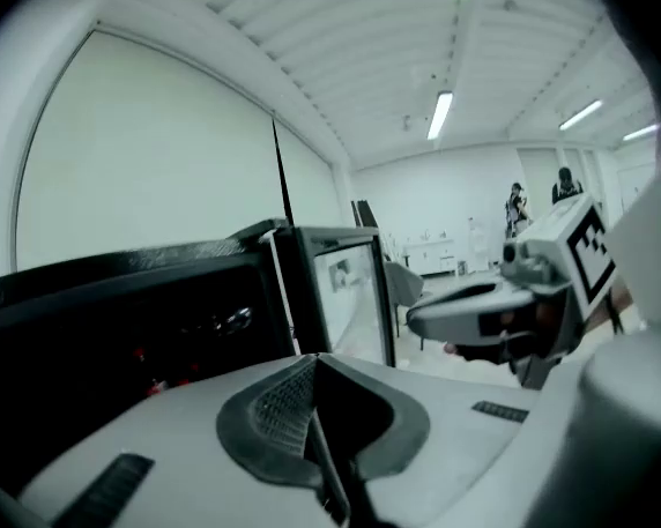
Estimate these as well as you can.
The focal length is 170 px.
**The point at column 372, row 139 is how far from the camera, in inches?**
Roughly 119.6 inches

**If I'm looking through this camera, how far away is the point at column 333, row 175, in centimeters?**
Roughly 328.2 centimeters

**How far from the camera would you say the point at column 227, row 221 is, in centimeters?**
Roughly 96.4 centimeters

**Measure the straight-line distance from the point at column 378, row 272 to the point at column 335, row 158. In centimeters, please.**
Roughly 331.8 centimeters

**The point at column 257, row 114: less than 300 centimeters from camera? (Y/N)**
Y

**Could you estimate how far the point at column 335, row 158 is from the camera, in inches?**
Roughly 122.8 inches

